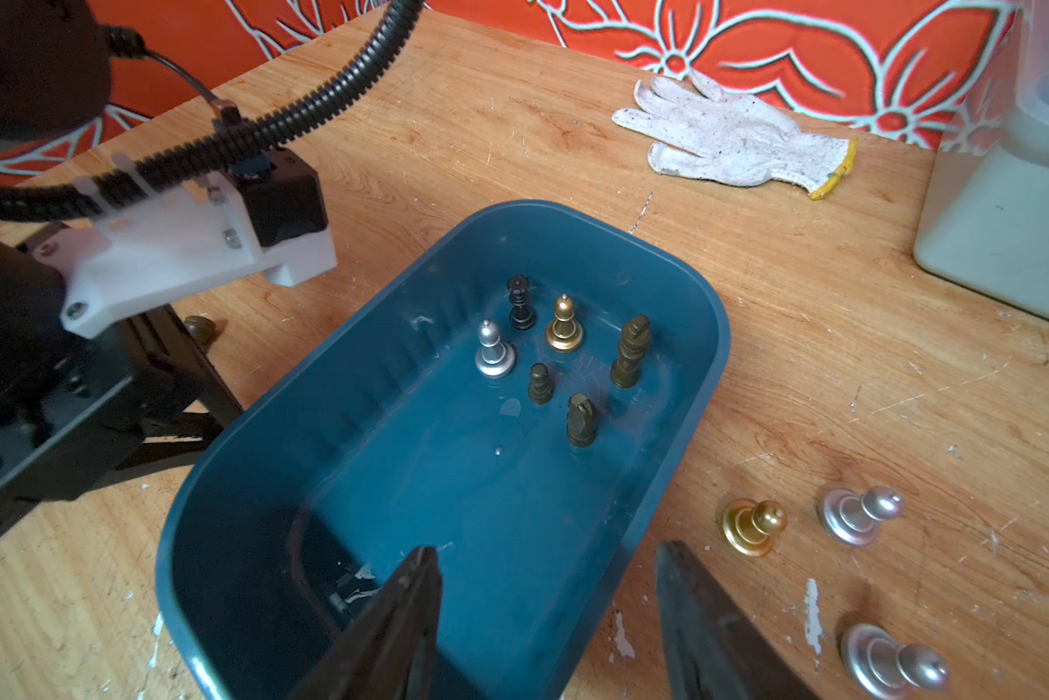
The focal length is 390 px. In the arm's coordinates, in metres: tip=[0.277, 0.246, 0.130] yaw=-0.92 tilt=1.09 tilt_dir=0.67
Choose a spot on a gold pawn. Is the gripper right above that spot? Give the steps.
Gold pawn: at (565, 329)
Where the gripper would land: (556, 605)
Offset right in the image ≈ 0.006 m
Offset up in the image ≈ 0.142 m
Image right, in the arm's axes = (cos(yaw), sin(yaw)) = (cos(-0.92), sin(-0.92)) = (0.606, -0.796)
Image up, in the arm's axes = (-sin(yaw), cos(yaw)) = (0.796, 0.606)
Move = offset right × image right + offset up × image up = 0.006 × (0.606, -0.796) + 0.142 × (0.796, 0.606) = (0.117, 0.081) m
New position = tip + move = (0.277, 0.246) + (0.117, 0.081) = (0.394, 0.327) m
Length of the move = √(0.117² + 0.081²) = 0.142 m
Lined up (within 0.02 m)? 0.142 ≥ 0.02, so no
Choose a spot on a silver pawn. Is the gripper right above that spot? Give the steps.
Silver pawn: at (495, 358)
Where the gripper would land: (556, 605)
Offset right in the image ≈ -0.038 m
Offset up in the image ≈ 0.120 m
Image right, in the arm's axes = (cos(yaw), sin(yaw)) = (cos(-0.92), sin(-0.92)) = (0.606, -0.796)
Image up, in the arm's axes = (-sin(yaw), cos(yaw)) = (0.796, 0.606)
Move = offset right × image right + offset up × image up = -0.038 × (0.606, -0.796) + 0.120 × (0.796, 0.606) = (0.072, 0.103) m
New position = tip + move = (0.277, 0.246) + (0.072, 0.103) = (0.349, 0.349) m
Length of the move = √(0.072² + 0.103²) = 0.126 m
Lined up (within 0.02 m)? 0.126 ≥ 0.02, so no
